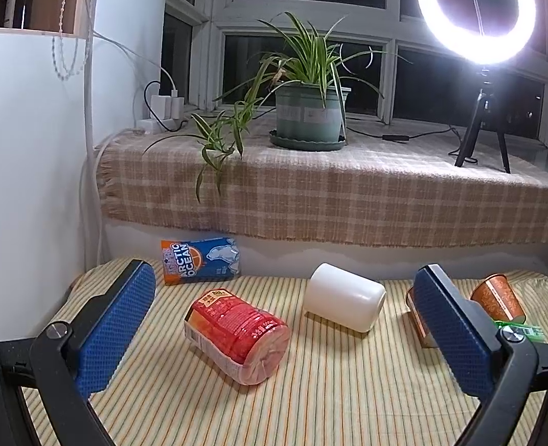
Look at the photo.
The distance between the lens and the blue-orange packet at pixel (201, 259) is 47.0 cm.
A string stretched from point (347, 6) to the blue-orange packet at pixel (201, 259) would measure 104.3 cm.
The estimated depth of the red bottle at pixel (236, 334) from the camera is 29.6 cm.
Between the white cup at pixel (345, 304) and point (240, 32), the object deeper in the scene is point (240, 32).
